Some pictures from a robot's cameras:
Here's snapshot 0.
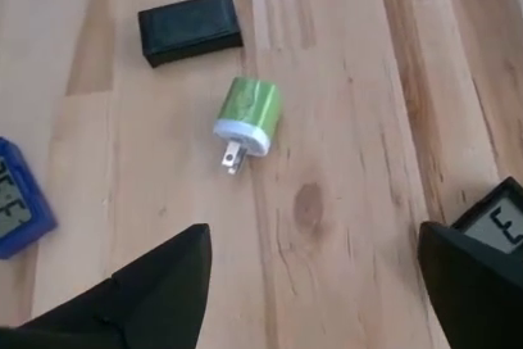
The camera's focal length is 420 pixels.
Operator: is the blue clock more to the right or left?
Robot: Left.
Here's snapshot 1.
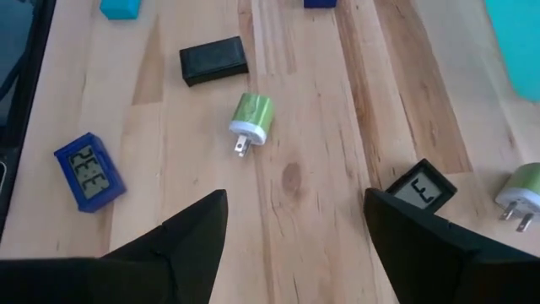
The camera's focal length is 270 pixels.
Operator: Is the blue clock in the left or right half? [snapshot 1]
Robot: Left.
